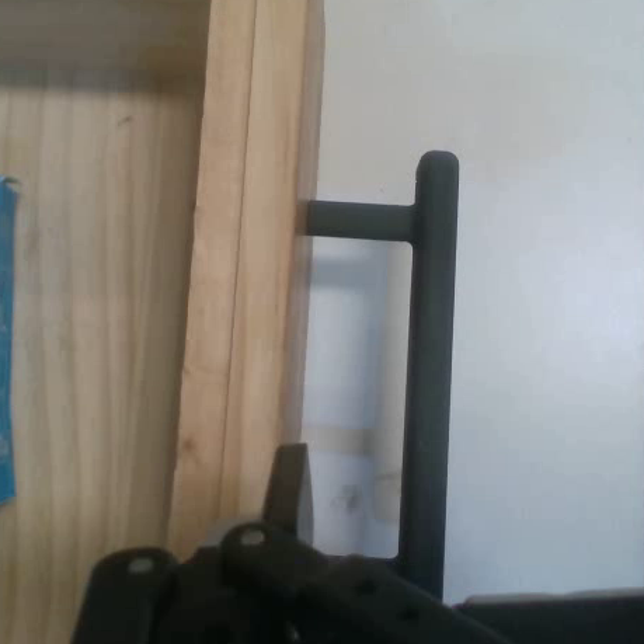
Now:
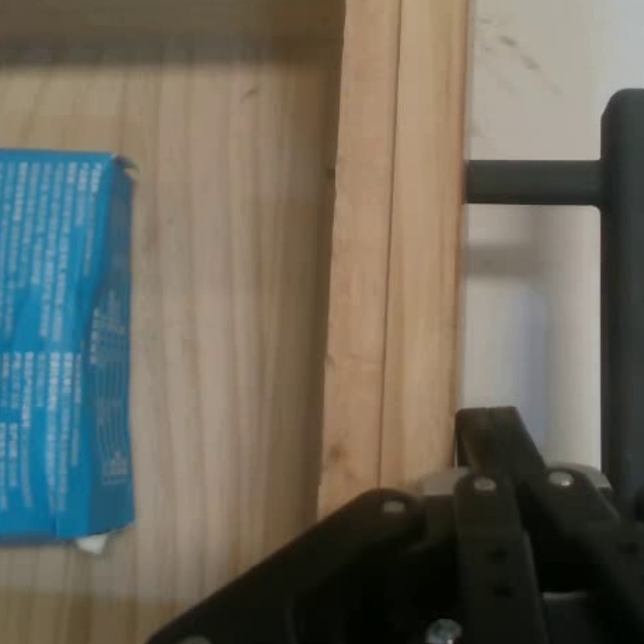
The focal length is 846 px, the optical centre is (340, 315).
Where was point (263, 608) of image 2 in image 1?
on the gripper
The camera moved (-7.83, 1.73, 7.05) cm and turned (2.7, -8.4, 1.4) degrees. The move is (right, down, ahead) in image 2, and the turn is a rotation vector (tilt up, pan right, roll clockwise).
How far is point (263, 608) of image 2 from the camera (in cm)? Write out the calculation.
Same point in image 1: it moves with the camera, so can't triangulate
Depth ≈ 10.9 cm
